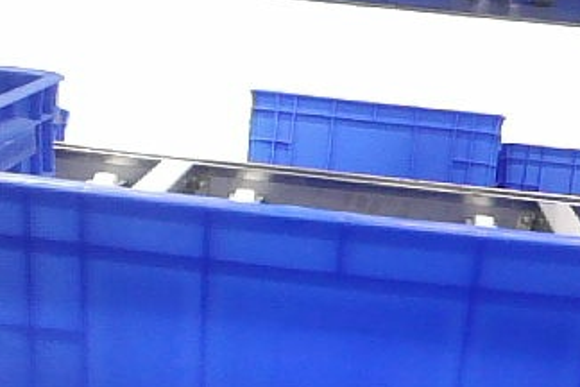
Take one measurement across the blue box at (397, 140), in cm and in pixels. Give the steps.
True span: about 42.4 cm
Endpoints: (251, 125), (499, 151)
Span in the image = sqrt((499 - 251)^2 + (151 - 125)^2) = 249 px
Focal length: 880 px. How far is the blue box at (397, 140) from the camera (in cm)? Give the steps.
Depth = focal length * true span / span in the image = 880 * 42.4 / 249 = 149.8 cm
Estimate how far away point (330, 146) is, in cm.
150.6
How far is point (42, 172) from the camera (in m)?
0.728
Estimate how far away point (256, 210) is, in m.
0.447
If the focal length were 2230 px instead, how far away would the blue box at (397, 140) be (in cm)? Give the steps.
Depth = focal length * true span / span in the image = 2230 * 42.4 / 249 = 379.7 cm
